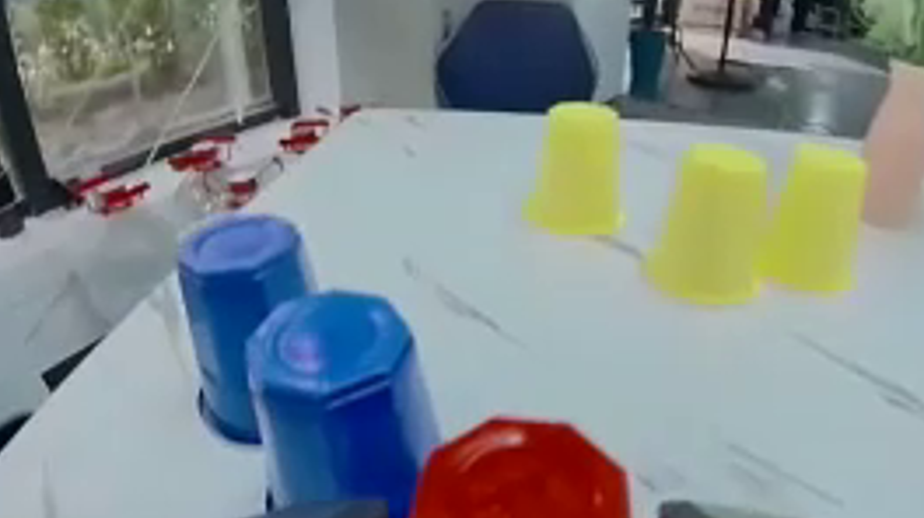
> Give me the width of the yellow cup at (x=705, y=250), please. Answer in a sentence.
The width across the yellow cup at (x=705, y=250) works out to 5.2 centimetres.
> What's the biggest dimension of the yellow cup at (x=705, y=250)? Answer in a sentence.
The estimated length of the yellow cup at (x=705, y=250) is 8.8 centimetres.
